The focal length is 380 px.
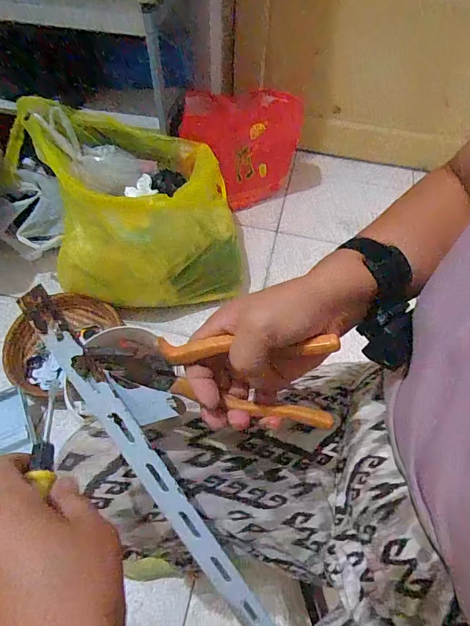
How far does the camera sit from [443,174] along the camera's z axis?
13.34 inches

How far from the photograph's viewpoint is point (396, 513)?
29.4 cm

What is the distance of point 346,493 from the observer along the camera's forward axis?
1.110ft

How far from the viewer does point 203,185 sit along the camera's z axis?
94.0 cm

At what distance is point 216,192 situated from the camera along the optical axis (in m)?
0.978

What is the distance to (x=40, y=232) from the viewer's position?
92.6 centimetres

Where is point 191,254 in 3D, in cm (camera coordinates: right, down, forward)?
(-9.8, -13.1, 86.7)

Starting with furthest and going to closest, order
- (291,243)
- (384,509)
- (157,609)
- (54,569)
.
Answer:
(291,243) → (157,609) → (384,509) → (54,569)

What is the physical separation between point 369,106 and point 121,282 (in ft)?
3.012

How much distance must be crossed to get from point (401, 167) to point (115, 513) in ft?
4.500

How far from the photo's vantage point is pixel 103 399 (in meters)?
0.296

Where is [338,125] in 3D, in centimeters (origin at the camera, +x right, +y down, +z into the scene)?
(32.8, -59.4, 122.4)

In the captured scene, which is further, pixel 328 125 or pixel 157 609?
pixel 328 125

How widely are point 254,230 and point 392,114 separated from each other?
57.4 centimetres

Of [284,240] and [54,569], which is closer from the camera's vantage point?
[54,569]

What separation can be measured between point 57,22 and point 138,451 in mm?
902

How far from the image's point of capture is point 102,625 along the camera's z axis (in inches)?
5.99

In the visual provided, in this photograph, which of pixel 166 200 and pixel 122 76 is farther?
pixel 122 76

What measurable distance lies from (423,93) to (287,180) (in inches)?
18.23

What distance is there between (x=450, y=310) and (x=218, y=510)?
0.261 m

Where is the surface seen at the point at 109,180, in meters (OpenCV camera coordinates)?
(-0.294, -0.310, 0.901)

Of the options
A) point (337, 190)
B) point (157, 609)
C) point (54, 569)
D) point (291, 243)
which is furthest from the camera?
point (337, 190)

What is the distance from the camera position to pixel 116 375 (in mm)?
291
